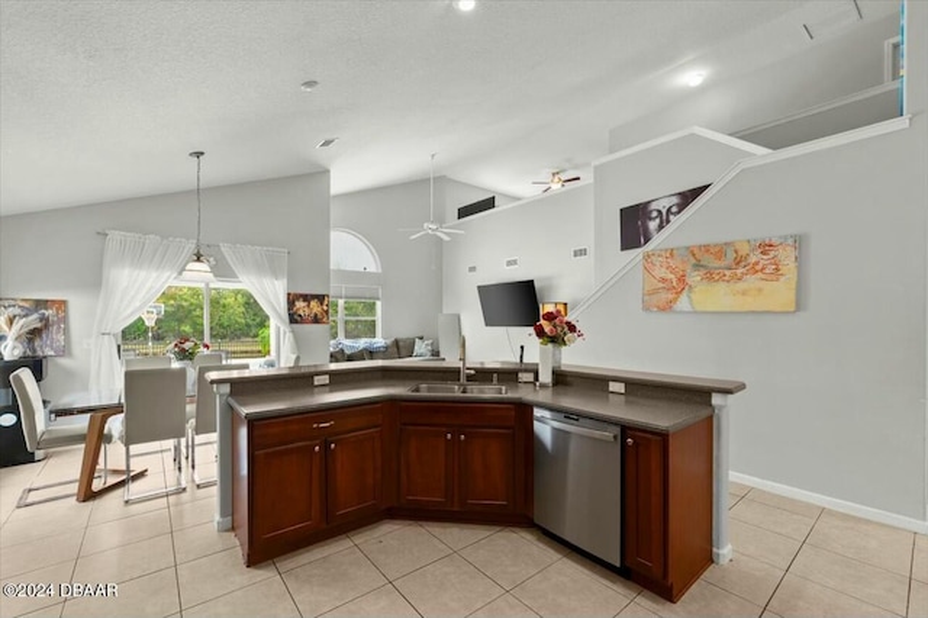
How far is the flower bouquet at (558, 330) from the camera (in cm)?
306.4
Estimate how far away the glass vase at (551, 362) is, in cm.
312.3
